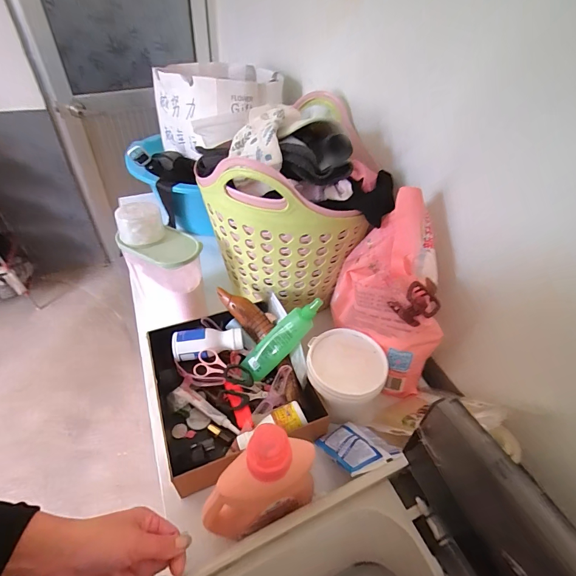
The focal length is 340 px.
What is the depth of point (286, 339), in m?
0.59
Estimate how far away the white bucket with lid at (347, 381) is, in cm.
59.4
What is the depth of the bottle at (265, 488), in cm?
38.6
